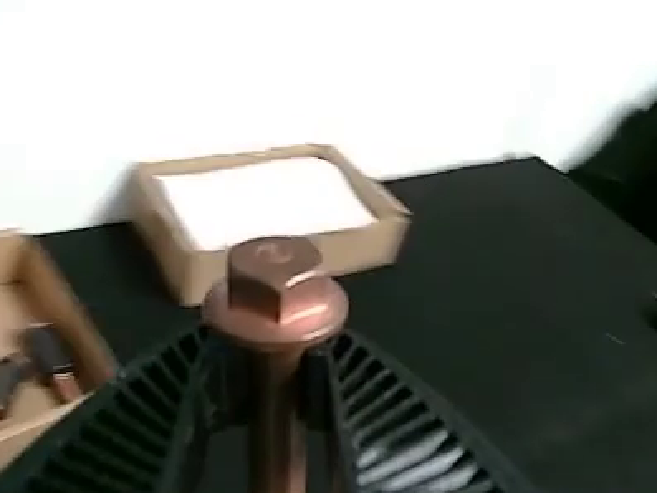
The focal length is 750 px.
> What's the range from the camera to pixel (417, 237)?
63.1 centimeters
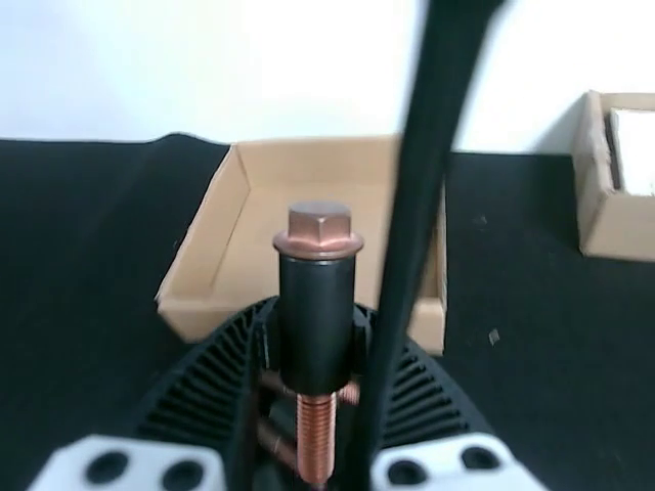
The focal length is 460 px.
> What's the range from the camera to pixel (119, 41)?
36.5 centimeters
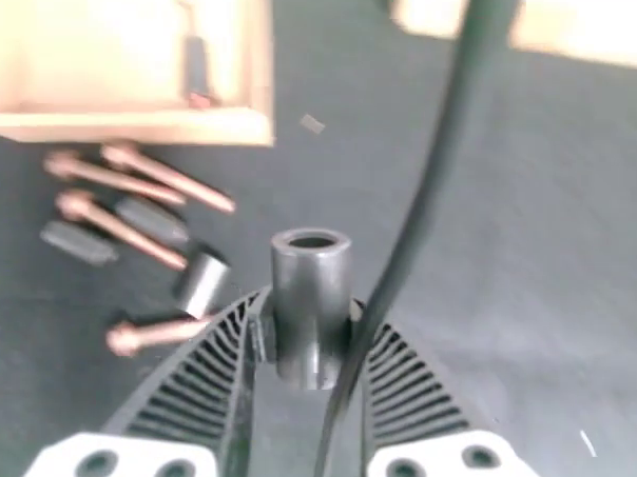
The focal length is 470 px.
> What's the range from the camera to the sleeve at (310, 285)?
10.5 centimeters
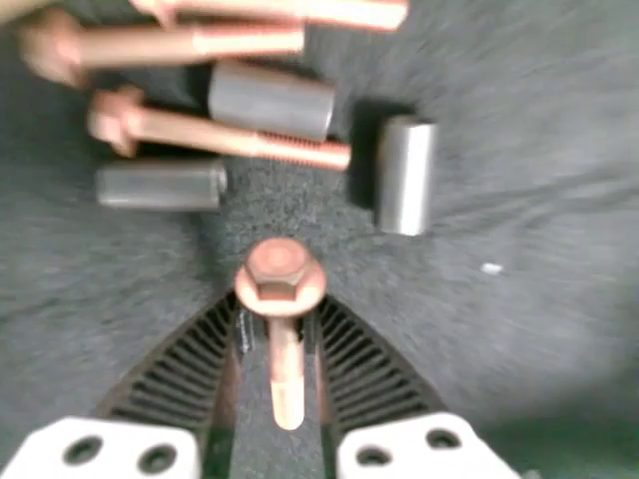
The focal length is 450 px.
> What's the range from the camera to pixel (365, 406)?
8.5 centimeters
